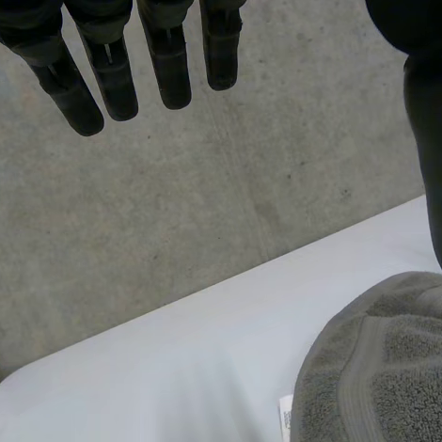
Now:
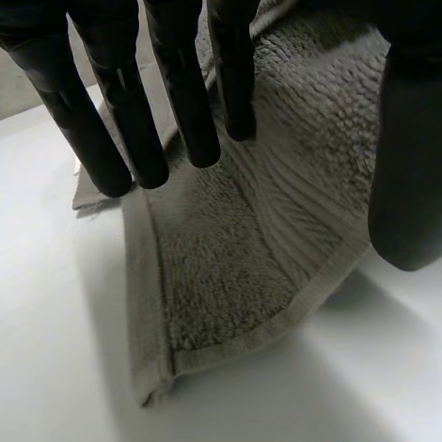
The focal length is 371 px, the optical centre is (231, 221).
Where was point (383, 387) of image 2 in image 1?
out of view
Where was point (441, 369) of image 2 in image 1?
out of view
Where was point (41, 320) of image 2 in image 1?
out of view
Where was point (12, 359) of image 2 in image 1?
out of view
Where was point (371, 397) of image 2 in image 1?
out of view
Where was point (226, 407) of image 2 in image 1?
out of view
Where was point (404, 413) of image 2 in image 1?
out of view
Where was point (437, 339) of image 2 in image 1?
out of view
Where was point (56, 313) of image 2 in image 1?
out of view
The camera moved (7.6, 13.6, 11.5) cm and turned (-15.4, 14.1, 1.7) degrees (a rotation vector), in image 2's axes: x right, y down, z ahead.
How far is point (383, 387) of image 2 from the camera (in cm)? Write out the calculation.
In image 1: out of view, so can't triangulate
Depth ≈ 19.7 cm
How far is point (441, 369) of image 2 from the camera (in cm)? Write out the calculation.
In image 1: out of view, so can't triangulate
Depth ≈ 19.7 cm
